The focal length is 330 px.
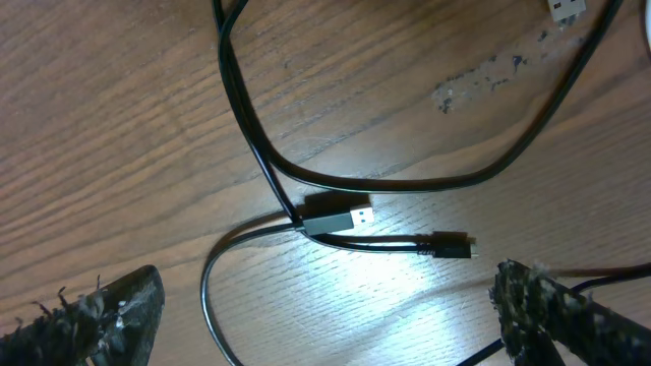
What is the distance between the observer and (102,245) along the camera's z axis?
0.700 ft

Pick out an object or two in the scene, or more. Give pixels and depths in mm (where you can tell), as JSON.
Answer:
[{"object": "white plug", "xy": [566, 8]}, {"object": "silver USB plug", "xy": [342, 218], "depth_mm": 189}, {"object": "small plug", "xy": [453, 245], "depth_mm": 197}]

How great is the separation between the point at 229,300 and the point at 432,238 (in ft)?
0.463

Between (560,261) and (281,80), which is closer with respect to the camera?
(281,80)

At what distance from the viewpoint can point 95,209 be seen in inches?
8.03

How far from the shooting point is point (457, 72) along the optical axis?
166 mm

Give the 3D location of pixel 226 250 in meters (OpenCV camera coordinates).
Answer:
(-0.061, 0.044, 0.210)

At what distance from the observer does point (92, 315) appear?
69mm

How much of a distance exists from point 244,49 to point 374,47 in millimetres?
66

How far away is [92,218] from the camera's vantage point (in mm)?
206

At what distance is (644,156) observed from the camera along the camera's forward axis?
0.176 m

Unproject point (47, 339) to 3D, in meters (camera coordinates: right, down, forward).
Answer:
(-0.051, 0.029, 0.061)

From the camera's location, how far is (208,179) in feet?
0.634

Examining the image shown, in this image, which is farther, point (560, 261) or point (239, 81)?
point (560, 261)

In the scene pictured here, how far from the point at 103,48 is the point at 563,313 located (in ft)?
0.707

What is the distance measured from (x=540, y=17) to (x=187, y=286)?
9.99 inches

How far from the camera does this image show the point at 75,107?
0.181 meters

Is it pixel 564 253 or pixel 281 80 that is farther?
pixel 564 253
